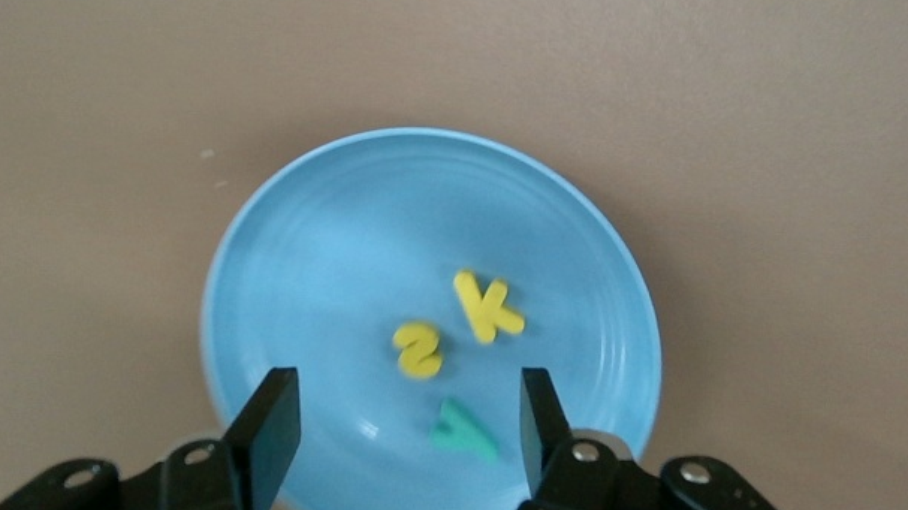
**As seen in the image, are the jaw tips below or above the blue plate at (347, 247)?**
below

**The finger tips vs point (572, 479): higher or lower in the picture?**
higher

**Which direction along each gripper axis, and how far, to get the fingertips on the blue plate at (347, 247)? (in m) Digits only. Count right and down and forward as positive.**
-0.033, -0.021, 0.100

